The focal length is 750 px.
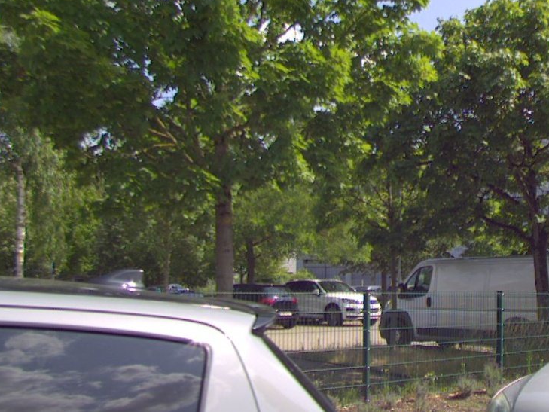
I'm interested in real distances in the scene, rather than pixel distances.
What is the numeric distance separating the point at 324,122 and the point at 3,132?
10.9ft

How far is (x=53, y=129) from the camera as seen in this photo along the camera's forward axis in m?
8.45

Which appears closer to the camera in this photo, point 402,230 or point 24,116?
point 24,116

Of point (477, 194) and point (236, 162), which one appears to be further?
point (477, 194)

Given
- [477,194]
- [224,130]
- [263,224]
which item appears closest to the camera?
[224,130]

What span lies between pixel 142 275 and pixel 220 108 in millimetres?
4426

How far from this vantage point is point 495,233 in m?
16.6

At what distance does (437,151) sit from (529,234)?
3276 millimetres

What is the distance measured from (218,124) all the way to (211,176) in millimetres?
1294

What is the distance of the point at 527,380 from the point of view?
4787 mm

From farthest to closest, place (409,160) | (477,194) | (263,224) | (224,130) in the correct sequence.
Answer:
1. (263,224)
2. (477,194)
3. (409,160)
4. (224,130)

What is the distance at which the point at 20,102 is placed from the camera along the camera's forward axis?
6.88m

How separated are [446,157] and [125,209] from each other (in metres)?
5.91

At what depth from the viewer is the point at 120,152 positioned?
8.13 metres

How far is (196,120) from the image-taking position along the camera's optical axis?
721cm

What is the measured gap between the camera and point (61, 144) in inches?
340

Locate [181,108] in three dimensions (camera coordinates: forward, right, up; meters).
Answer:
(7.54, -0.87, 0.89)

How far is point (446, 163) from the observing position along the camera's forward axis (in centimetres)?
1180

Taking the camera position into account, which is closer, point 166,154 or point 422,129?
point 166,154

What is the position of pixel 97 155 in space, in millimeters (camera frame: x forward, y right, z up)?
(8030, -1766, 472)

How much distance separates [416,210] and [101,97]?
1092 centimetres

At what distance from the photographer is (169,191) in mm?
7269

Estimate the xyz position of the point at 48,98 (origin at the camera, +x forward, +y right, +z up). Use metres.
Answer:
(6.94, -1.92, 0.87)
